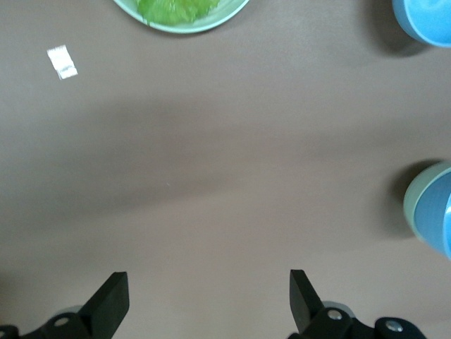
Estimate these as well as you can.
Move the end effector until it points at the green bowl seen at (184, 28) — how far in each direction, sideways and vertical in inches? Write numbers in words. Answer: Left by two inches, up by eight inches
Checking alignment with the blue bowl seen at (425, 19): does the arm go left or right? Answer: Right
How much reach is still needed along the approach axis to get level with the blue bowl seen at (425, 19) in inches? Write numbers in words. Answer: Seven inches
